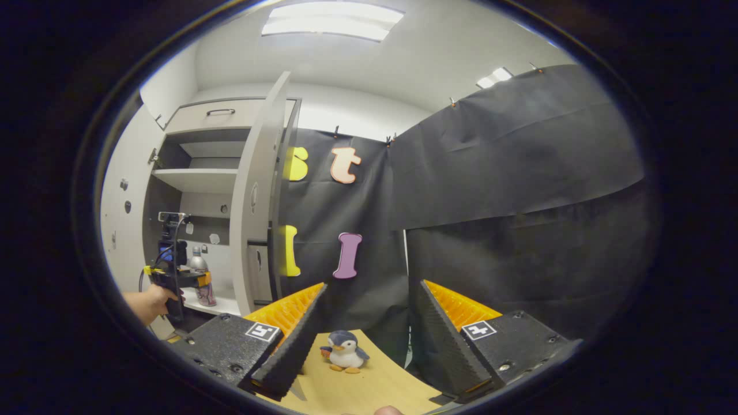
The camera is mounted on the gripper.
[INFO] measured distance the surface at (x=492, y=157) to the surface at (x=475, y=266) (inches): 20.1
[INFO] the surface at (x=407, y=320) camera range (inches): 40.4
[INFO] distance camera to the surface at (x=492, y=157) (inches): 23.2
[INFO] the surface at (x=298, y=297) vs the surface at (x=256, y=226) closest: surface at (x=298, y=297)
